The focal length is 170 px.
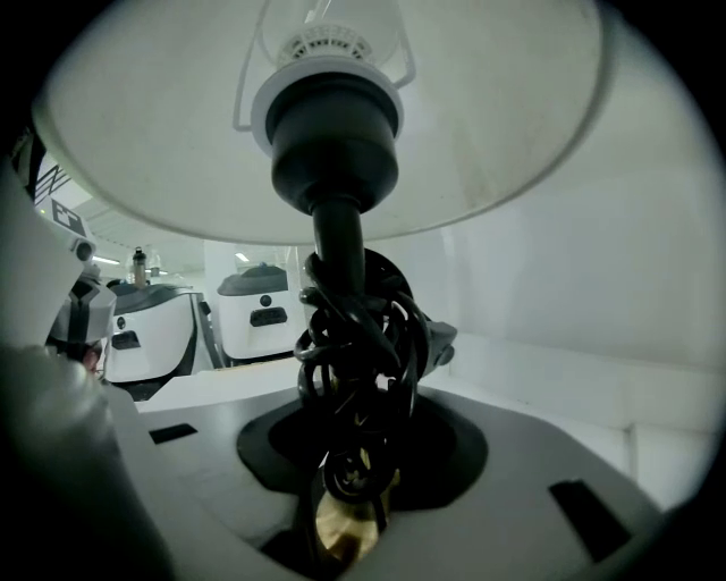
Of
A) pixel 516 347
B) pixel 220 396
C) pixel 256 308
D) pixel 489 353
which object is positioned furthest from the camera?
pixel 256 308

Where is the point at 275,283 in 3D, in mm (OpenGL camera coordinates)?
(-417, 37, -751)

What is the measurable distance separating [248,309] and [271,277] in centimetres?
17.9

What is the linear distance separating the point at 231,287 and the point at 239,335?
22.2 centimetres

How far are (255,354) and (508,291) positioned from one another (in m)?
0.89

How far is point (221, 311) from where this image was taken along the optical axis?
2.179 feet

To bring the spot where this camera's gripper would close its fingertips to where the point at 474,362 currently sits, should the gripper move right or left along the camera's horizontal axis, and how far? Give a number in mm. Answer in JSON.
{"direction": "right", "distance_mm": 175}

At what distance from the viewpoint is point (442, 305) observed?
288 millimetres

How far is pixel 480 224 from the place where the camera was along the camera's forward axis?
0.22 meters

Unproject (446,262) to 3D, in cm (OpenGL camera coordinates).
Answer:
(14.2, 4.9, -27.8)

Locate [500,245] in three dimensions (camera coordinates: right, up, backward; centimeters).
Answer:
(19.1, 6.3, -19.9)

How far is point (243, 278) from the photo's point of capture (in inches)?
28.16

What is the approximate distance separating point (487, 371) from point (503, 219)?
217mm

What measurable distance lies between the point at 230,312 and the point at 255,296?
138mm

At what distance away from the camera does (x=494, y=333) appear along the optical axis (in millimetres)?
216

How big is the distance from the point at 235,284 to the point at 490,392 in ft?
3.10

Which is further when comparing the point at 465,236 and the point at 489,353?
the point at 465,236

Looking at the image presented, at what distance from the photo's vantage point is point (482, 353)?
0.700ft

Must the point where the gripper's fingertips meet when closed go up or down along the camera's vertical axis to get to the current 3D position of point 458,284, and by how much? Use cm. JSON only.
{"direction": "up", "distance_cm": 6.4}

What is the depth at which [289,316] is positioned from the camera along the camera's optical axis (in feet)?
2.50

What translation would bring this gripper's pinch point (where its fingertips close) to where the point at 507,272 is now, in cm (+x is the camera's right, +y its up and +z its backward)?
(20.4, 7.8, -8.8)

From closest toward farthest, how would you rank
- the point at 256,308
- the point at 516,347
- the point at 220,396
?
the point at 516,347
the point at 220,396
the point at 256,308

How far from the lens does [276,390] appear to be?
0.872 ft

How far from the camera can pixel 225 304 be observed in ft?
2.16

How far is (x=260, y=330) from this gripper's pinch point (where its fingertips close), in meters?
0.76

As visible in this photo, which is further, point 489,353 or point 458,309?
point 458,309
